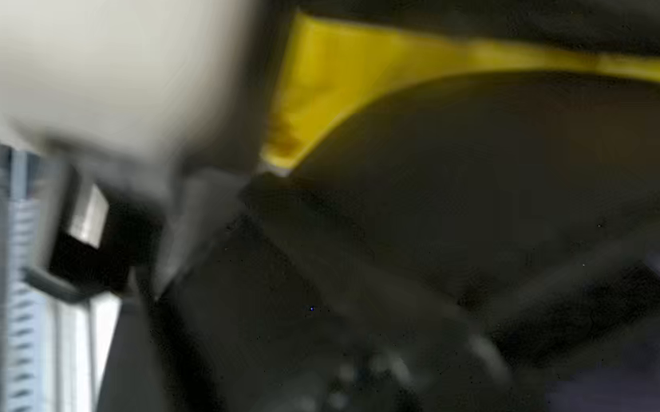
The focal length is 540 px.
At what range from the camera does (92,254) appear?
110 mm

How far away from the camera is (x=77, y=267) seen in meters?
0.108

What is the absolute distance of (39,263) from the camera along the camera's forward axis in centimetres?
10.4

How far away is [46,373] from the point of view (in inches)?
14.54
